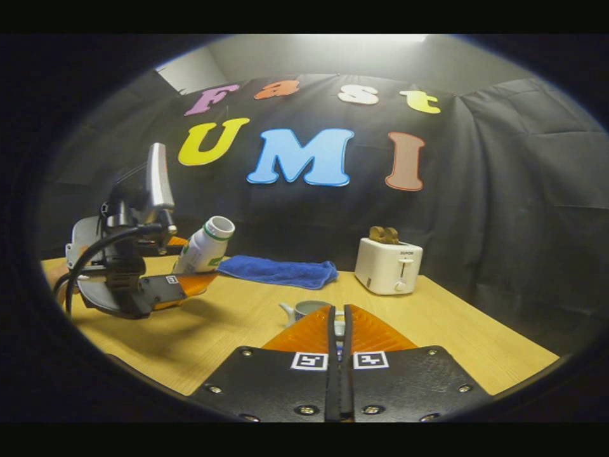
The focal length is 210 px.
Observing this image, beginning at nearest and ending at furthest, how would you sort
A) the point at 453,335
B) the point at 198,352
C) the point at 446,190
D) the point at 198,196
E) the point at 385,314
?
the point at 198,352 → the point at 453,335 → the point at 385,314 → the point at 446,190 → the point at 198,196

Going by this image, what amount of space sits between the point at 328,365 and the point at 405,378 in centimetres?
3.1

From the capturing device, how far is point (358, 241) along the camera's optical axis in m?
0.67

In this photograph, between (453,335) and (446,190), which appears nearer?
(453,335)

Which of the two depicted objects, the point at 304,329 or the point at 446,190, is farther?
the point at 446,190

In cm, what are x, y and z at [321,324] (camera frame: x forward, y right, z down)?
(10.7, 0.9, 6.4)

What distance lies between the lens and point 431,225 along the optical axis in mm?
633

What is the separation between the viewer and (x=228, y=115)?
0.77 meters

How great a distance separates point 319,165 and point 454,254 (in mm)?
596

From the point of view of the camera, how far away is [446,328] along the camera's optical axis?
256 mm

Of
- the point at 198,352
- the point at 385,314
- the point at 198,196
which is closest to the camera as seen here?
the point at 198,352

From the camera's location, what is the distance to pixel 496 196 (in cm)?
43.4

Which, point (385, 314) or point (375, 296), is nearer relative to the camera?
point (385, 314)

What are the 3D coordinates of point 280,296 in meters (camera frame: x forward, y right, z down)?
(0.430, -0.058, 0.172)

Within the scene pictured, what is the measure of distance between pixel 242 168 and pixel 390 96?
0.80m

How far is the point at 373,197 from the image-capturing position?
0.65 metres

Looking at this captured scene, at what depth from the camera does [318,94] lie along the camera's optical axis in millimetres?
753

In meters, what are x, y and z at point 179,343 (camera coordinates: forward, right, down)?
(0.195, -0.180, 0.176)

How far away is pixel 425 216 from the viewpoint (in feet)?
2.08

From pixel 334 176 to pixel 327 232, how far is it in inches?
8.68

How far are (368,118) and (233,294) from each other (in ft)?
2.78

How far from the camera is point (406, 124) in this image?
0.66 metres

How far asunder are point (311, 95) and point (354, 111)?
0.770 ft
